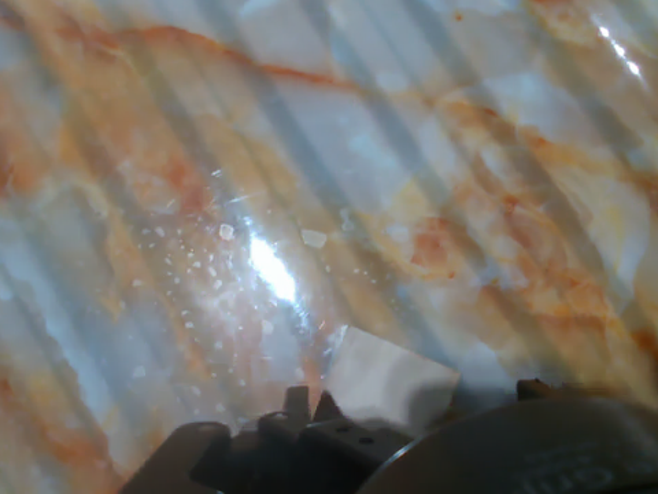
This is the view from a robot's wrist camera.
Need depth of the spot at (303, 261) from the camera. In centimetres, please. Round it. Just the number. 30
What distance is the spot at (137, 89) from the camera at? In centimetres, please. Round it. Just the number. 32
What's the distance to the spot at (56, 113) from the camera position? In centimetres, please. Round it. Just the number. 32
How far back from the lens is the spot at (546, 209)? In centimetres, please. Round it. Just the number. 31
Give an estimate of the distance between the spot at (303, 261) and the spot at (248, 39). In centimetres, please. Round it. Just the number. 12
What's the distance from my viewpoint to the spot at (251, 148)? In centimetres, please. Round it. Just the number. 31
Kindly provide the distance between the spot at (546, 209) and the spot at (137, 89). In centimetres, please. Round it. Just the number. 21
